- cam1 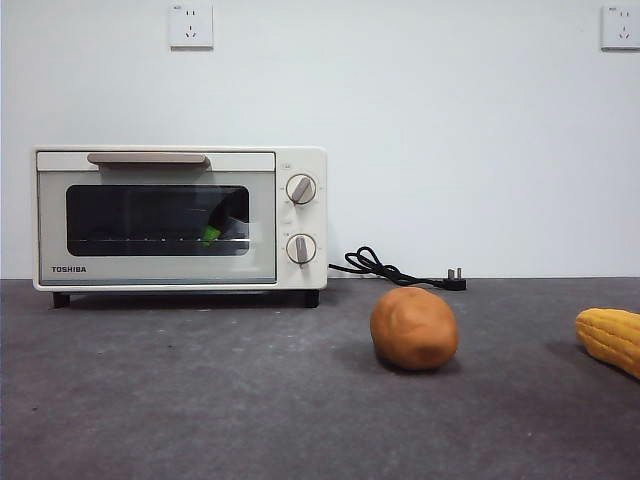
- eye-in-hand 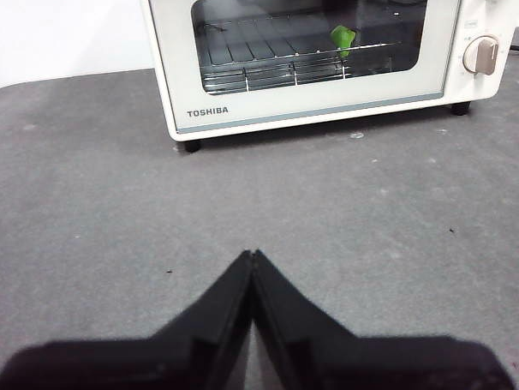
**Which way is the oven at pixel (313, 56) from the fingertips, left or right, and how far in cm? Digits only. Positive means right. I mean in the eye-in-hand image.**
6.3

